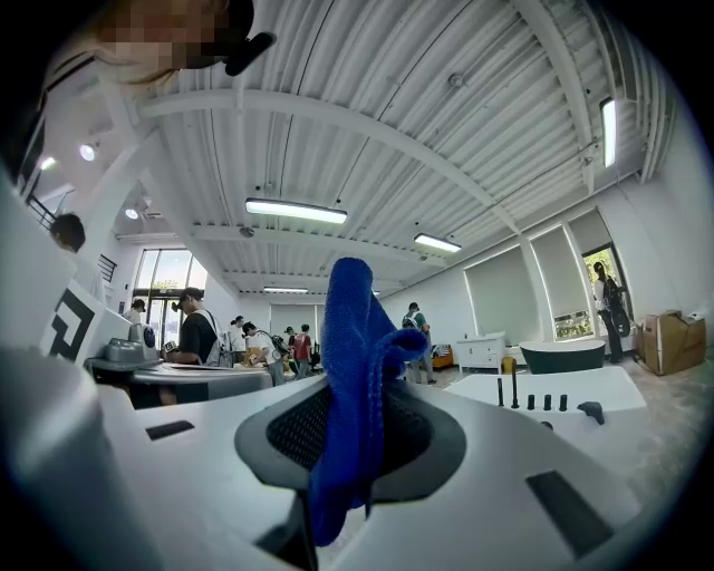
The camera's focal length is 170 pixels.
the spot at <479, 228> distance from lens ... 2800 millimeters.
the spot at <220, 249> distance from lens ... 2818 millimeters.
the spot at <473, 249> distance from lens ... 3476 millimeters.
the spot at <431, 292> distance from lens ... 4769 millimeters.
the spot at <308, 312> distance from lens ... 5193 millimeters.
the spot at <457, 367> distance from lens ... 3777 millimeters.
